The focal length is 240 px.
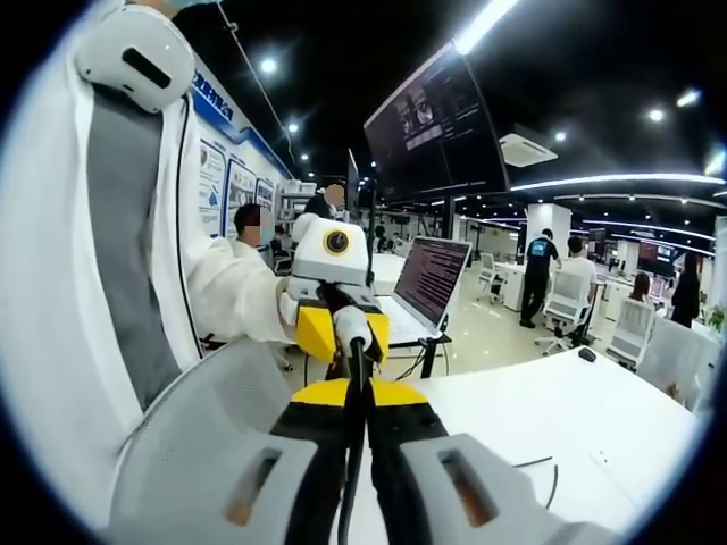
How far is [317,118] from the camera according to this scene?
279.3 cm

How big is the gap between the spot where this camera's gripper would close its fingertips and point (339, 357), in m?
0.026

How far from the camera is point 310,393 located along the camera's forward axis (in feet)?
0.299

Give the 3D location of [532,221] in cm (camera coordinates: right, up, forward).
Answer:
(405.5, 125.1, 463.2)

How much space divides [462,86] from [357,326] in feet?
1.660

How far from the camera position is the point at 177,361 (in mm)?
221

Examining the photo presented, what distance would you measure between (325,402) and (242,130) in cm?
300.7

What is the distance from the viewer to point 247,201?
8.774 feet

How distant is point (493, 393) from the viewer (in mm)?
532

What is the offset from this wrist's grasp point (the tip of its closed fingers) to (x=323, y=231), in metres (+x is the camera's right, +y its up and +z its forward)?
(-0.045, 0.106, 0.116)

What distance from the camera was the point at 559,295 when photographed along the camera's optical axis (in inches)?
78.94

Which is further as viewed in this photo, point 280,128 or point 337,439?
point 280,128

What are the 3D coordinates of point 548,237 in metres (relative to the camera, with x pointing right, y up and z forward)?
(2.607, 0.510, 2.624)

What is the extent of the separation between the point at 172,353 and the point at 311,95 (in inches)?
118.92

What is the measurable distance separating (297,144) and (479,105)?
4014mm

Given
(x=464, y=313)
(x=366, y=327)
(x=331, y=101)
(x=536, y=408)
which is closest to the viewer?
(x=366, y=327)

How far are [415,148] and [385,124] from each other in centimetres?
18.1

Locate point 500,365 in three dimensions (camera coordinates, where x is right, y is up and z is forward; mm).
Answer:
(1338, -890, 1947)

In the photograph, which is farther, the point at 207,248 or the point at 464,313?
the point at 464,313

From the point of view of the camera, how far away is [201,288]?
295 millimetres

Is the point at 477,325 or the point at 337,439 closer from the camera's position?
the point at 337,439

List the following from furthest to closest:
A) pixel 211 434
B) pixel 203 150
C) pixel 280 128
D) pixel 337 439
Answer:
pixel 280 128 → pixel 203 150 → pixel 211 434 → pixel 337 439

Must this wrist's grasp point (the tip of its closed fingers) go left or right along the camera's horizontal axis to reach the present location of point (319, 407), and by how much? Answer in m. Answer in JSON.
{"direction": "left", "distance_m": 0.021}

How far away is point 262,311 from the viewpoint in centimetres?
29.2

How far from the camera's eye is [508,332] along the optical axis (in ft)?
8.880

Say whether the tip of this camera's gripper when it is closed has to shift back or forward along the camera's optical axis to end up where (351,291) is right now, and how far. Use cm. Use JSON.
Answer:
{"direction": "forward", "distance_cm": 11.2}

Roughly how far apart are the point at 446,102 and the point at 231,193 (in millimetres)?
2477
